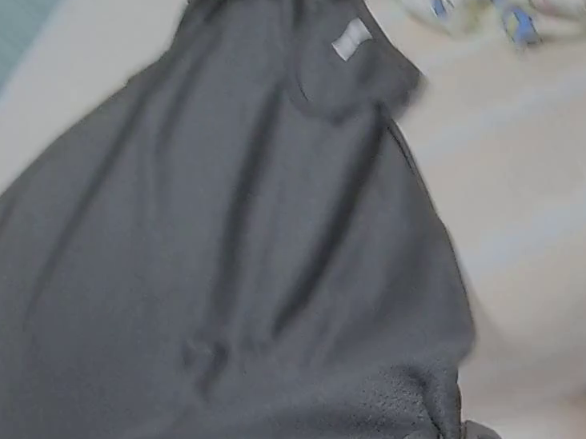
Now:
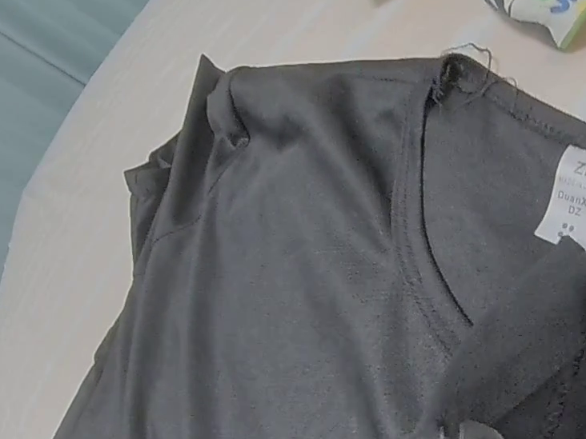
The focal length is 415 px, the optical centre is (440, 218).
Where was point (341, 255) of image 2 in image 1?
[269, 43]
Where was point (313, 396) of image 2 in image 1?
[233, 86]
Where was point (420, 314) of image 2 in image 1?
[283, 64]
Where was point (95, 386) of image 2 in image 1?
[117, 94]
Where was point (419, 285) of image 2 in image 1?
[288, 55]
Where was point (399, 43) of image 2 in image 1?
out of view
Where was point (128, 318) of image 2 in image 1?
[157, 60]
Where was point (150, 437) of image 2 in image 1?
[147, 108]
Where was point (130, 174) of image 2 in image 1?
out of view
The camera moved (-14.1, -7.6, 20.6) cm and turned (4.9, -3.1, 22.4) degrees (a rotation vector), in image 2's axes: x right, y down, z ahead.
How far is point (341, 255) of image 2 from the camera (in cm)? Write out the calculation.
In image 1: (269, 43)
Lens distortion: too large to triangulate
Depth ≈ 15.6 cm
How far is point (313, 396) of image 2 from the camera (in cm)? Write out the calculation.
In image 1: (233, 86)
Lens distortion: too large to triangulate
Depth ≈ 13.8 cm
